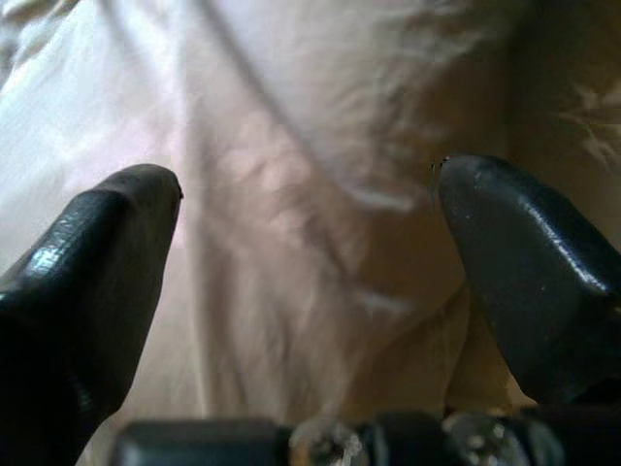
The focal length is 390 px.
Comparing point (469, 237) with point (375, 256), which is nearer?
point (469, 237)

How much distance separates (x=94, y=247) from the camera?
61mm

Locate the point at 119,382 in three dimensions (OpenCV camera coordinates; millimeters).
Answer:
(-35, 28, 69)

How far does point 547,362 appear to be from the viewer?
6.5 cm

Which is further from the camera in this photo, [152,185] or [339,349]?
[339,349]

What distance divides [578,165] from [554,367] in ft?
0.922

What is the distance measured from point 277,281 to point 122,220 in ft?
0.304

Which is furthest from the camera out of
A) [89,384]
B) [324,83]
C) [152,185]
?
[324,83]

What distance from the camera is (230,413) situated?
0.141 m

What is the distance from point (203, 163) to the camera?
0.584 ft

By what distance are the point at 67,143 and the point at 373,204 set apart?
0.193 metres

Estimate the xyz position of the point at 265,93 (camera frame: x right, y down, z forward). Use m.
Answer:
(-0.025, -0.067, 0.193)

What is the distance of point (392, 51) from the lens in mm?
193

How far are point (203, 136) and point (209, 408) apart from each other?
11.9cm

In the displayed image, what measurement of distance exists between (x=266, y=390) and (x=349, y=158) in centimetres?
10.2

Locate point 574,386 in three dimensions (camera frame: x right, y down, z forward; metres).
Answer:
(0.040, 0.025, 0.060)

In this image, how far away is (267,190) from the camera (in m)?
0.167

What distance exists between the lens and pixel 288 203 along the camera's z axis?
0.542 feet

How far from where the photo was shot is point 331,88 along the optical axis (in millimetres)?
187

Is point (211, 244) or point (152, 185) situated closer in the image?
point (152, 185)

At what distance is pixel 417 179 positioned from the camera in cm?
18.1

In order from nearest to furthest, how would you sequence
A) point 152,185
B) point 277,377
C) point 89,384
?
point 89,384 < point 152,185 < point 277,377

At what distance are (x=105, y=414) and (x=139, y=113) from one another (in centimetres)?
19.3
